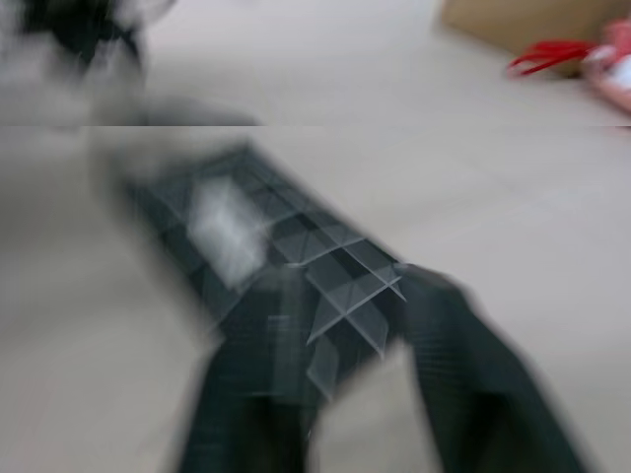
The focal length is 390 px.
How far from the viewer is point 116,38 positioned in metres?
0.272

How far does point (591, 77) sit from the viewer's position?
1.531ft

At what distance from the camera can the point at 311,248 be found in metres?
0.202

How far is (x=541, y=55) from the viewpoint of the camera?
466mm

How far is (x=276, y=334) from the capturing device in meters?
0.066

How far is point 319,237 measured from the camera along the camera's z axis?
0.213 metres

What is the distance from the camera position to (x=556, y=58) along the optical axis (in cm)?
46.3

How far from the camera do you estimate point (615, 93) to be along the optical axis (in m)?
0.429
